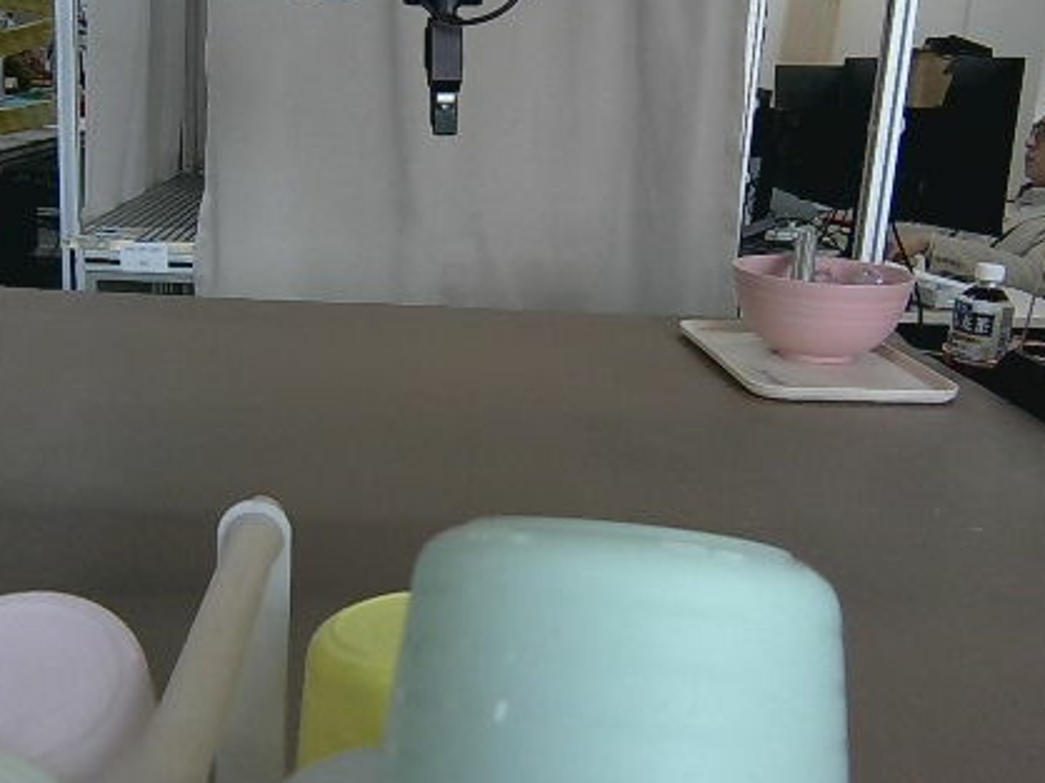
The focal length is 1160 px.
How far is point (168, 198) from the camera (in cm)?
245.1
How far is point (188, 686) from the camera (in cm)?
24.6
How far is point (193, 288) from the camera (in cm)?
207.2
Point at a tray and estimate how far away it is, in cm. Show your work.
Pixel: (891, 373)
Endpoints: (707, 353), (955, 386)
Span in the image = sqrt((955 - 707)**2 + (386 - 353)**2) = 250 px
True span ~ 25.0 cm
Depth = focal length * true span / span in the image = 1160 * 25.0 / 250 = 116.0 cm
